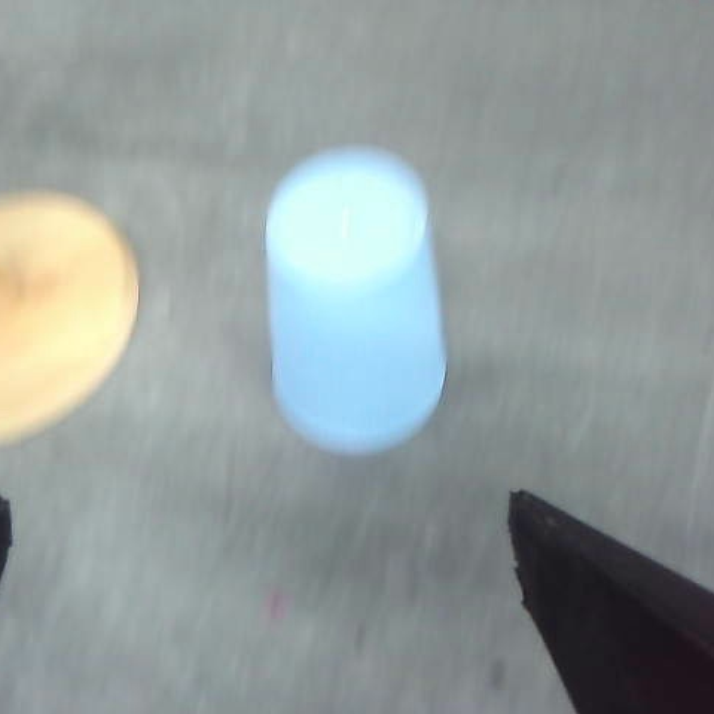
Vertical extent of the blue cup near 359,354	11cm
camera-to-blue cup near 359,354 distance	26cm
